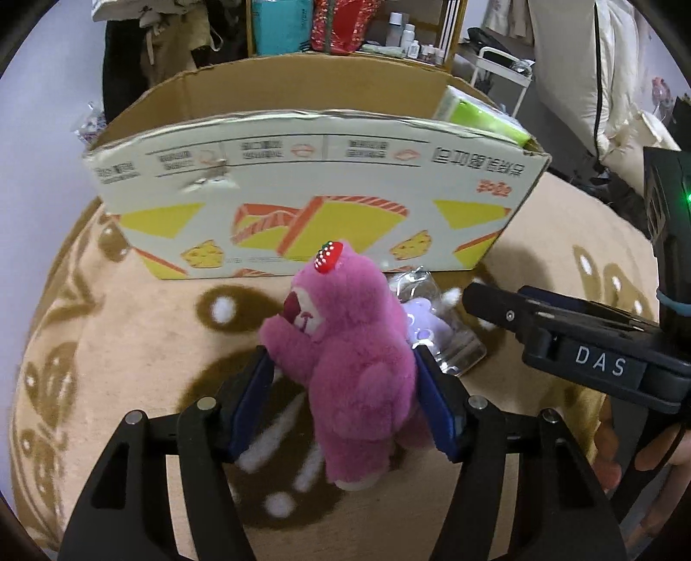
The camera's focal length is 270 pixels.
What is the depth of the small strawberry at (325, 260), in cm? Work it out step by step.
True span ≈ 1.6 cm
Edge pixels: (319, 273), (335, 241)
Apparent span = √((335 - 319)² + (273 - 241)²) = 36 px
Depth = focal length × true span / apparent span = 270 × 1.6 / 36 = 12.0 cm
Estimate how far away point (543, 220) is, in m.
0.248
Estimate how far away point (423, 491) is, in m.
0.115
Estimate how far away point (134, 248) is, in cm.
12.7
